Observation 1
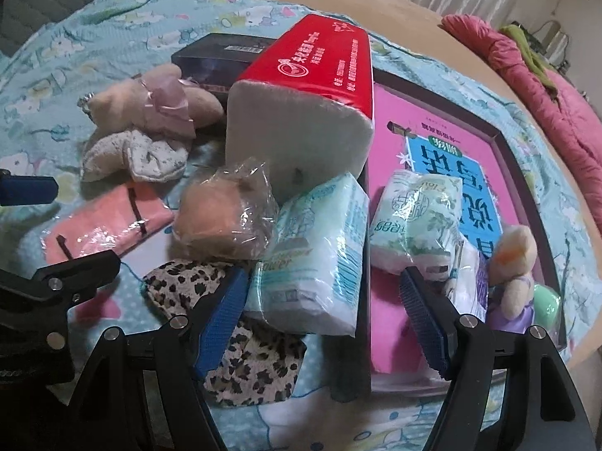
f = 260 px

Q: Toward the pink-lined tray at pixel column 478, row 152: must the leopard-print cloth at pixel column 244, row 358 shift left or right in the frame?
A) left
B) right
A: B
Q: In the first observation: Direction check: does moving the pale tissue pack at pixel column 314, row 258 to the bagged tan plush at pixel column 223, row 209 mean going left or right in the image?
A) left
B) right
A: A
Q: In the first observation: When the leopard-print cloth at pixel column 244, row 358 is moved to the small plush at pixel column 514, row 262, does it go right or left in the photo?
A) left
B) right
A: B
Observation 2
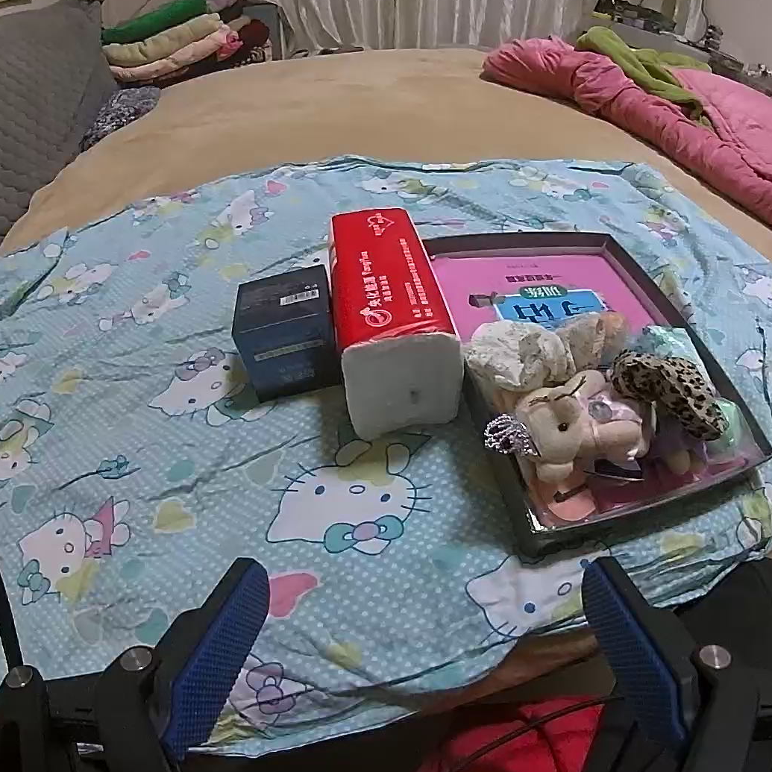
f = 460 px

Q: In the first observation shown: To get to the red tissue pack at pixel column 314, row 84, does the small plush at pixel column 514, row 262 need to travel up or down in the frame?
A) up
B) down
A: A
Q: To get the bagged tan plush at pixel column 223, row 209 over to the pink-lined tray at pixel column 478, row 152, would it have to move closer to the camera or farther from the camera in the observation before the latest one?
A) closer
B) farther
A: B
